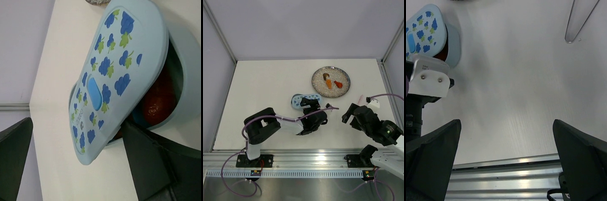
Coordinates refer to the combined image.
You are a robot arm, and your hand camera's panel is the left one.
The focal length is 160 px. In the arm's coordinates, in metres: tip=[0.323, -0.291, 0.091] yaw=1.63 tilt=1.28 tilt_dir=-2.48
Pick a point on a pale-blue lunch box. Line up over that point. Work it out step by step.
Pale-blue lunch box: at (193, 79)
Spot straight below the gripper: (97, 122)
Gap right in the image ≈ 0.074 m
Gap up in the image ≈ 0.033 m
Image right, in the arm's axes = (cos(yaw), sin(yaw)) = (cos(1.63), sin(1.63)) = (-0.059, 0.998)
Image up, in the arm's axes = (-sin(yaw), cos(yaw)) = (-0.998, -0.059)
Move = gap right * image right + gap up * image up = 0.074 * (-0.059, 0.998) + 0.033 * (-0.998, -0.059) = (-0.037, 0.072) m
Target = tip + move = (0.323, -0.291) + (-0.037, 0.072) = (0.286, -0.219) m
Distance to move = sqrt((-0.037)^2 + 0.072^2) = 0.081 m
Lined up to begin with (within 0.02 m)? 0.081 >= 0.02, so no
